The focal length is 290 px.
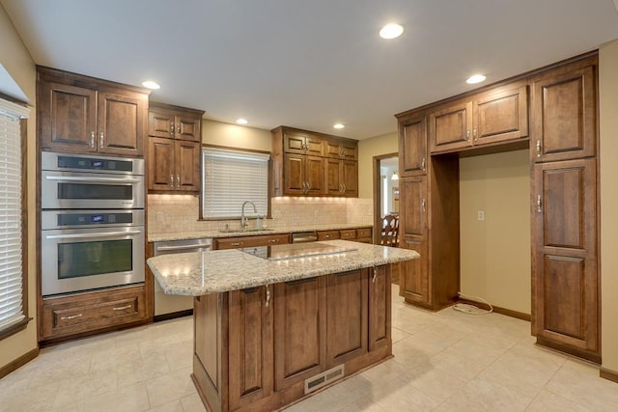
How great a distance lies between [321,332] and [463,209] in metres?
2.84

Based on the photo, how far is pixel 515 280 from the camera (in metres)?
3.43

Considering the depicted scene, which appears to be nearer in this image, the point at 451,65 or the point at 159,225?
the point at 451,65

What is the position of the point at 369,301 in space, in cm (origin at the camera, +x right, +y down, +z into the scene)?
(47, 75, 231)

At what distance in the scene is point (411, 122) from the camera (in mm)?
3781

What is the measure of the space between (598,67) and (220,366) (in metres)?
3.50

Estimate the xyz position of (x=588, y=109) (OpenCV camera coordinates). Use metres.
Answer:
(2.24, -0.78, 2.36)

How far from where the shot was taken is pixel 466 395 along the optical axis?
201 centimetres

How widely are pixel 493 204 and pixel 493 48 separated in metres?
1.94

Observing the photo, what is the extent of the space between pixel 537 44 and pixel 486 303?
9.35 ft

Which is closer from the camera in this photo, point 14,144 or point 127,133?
point 14,144

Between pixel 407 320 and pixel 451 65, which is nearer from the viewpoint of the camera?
pixel 451 65

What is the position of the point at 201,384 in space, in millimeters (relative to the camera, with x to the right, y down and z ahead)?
(-745, 1236, 2031)

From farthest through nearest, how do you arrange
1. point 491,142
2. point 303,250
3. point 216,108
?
point 216,108 → point 491,142 → point 303,250

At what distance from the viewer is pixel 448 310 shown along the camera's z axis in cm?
366

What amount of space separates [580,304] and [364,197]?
3.40 meters

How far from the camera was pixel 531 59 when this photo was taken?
2.48 m

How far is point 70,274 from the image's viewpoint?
2.78m

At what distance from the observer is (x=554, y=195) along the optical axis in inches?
101

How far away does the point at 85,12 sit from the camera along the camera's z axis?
189cm

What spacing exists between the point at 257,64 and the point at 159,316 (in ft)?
9.43

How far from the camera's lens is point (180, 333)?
9.88 ft

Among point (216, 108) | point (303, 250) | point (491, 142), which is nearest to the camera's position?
point (303, 250)
